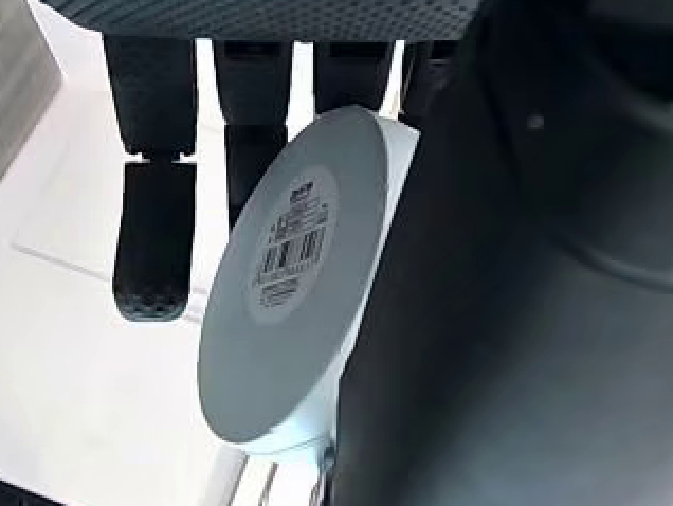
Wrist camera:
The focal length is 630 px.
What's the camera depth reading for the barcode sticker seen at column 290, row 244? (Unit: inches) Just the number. 4.4
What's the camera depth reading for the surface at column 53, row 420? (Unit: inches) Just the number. 46.6
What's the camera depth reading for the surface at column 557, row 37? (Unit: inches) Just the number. 1.8
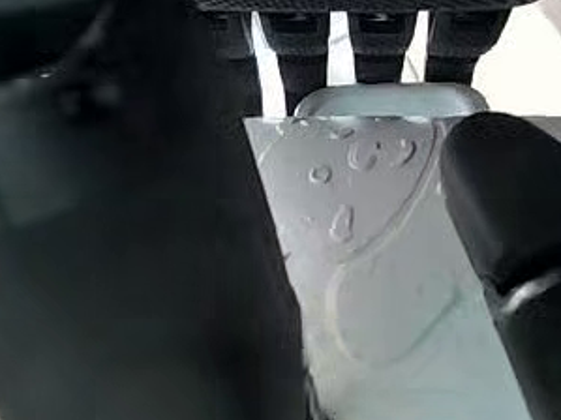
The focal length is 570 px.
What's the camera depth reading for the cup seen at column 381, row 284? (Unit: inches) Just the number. 3.9
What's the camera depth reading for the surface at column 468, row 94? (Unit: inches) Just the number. 5.2
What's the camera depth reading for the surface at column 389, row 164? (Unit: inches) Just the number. 4.2
